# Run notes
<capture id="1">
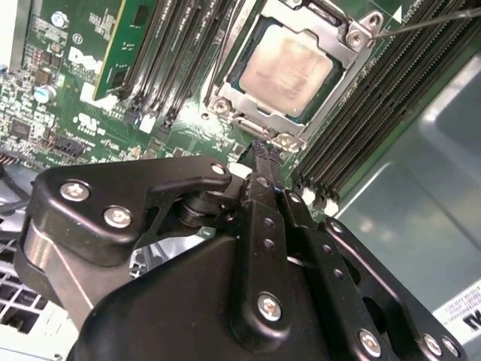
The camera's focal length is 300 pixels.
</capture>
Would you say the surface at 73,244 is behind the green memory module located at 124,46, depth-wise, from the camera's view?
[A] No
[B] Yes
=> A
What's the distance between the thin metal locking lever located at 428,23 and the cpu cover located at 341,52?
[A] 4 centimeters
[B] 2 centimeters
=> A
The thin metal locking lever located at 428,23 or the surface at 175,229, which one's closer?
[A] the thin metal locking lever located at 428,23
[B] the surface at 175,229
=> B
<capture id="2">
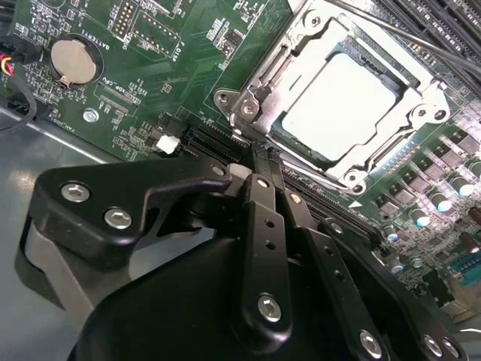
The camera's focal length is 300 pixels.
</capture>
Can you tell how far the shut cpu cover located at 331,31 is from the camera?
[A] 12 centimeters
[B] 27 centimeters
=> A
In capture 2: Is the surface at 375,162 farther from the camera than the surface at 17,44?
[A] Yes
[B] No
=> A
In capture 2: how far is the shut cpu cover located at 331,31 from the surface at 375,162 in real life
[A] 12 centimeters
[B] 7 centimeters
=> B
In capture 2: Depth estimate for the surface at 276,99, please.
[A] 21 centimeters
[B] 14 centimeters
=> B
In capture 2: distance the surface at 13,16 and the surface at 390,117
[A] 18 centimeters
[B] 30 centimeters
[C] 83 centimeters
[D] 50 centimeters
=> A
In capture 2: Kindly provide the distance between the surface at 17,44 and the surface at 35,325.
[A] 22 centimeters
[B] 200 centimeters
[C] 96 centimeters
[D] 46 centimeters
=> A
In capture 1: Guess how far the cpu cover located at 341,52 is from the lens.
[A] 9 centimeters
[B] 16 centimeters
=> B
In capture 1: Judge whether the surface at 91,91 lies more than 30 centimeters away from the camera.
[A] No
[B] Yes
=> A
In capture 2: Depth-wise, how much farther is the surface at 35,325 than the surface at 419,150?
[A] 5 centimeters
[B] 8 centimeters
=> B
